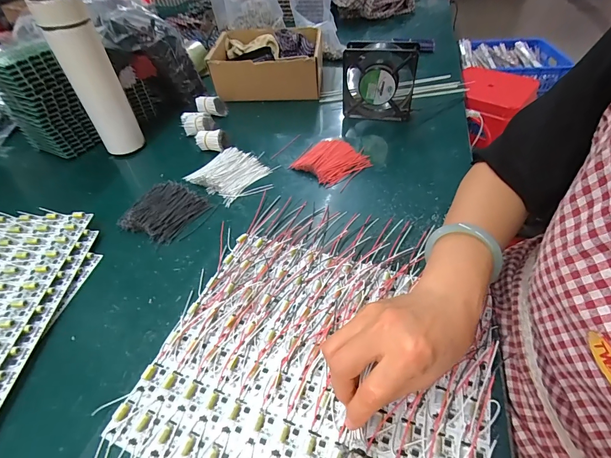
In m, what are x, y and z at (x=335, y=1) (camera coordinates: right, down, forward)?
(0.089, -0.684, 0.981)

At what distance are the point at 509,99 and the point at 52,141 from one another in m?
1.405

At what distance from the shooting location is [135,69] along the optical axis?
1.855ft

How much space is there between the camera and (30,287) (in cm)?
35.0

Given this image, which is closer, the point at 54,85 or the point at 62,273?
the point at 62,273

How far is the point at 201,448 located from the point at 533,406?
0.988ft

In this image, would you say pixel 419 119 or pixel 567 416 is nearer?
pixel 567 416

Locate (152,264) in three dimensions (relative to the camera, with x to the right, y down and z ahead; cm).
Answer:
(-18.6, 4.3, 39.7)

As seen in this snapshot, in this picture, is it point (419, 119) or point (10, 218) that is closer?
point (10, 218)

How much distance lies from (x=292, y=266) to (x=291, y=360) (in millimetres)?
108

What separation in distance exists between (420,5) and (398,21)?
129mm

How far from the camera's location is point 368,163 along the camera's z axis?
1.680 feet

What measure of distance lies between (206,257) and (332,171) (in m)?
0.224

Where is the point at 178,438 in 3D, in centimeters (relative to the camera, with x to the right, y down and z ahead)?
(-10.3, 17.0, 26.4)

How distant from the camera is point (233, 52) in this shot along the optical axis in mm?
700

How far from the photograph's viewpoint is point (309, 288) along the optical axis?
35.2cm

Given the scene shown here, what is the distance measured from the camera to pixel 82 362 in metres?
0.316

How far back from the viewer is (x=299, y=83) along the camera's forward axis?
637 mm

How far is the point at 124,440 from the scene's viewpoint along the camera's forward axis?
0.868 feet

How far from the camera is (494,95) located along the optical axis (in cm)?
121.6

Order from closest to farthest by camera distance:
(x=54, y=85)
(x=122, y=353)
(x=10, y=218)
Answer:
(x=122, y=353) → (x=10, y=218) → (x=54, y=85)

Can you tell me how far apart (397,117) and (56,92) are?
1.829 ft

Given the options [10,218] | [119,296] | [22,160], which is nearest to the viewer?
[119,296]
